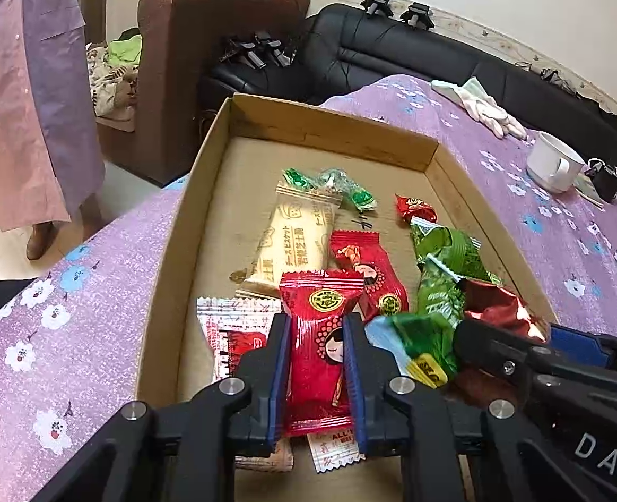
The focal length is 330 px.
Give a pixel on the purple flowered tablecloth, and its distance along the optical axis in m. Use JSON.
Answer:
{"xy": [55, 335], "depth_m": 0.121}

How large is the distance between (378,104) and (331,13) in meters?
1.331

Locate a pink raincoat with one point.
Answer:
(19, 66)

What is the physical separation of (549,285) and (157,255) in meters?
0.300

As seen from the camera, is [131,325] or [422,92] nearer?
[131,325]

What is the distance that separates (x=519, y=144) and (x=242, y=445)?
24.71 inches

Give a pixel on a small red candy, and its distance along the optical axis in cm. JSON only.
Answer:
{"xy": [414, 208], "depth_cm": 22.6}

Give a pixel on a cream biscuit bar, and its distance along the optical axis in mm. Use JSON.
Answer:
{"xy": [290, 241], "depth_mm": 182}

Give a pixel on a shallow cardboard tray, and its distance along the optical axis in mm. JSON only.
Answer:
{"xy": [321, 121], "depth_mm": 270}

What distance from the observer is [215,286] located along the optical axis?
0.166 metres

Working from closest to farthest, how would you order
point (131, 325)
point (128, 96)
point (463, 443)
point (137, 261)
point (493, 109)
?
1. point (463, 443)
2. point (131, 325)
3. point (137, 261)
4. point (493, 109)
5. point (128, 96)

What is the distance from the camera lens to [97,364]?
0.120 meters

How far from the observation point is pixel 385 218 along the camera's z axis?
236mm

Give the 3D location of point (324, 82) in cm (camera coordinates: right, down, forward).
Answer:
(7.1, -79.7, 140.2)

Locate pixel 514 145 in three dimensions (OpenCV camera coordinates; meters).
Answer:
(0.369, -0.186, 0.477)

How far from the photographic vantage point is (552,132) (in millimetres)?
1129

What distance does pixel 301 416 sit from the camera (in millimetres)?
105

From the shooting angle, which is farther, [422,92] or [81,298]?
[422,92]

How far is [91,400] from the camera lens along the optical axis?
0.107 metres

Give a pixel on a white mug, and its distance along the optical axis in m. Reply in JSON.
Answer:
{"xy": [552, 160], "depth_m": 0.336}

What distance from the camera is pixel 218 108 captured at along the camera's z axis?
119.5cm

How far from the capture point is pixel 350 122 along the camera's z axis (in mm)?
272

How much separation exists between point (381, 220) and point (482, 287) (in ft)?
0.370
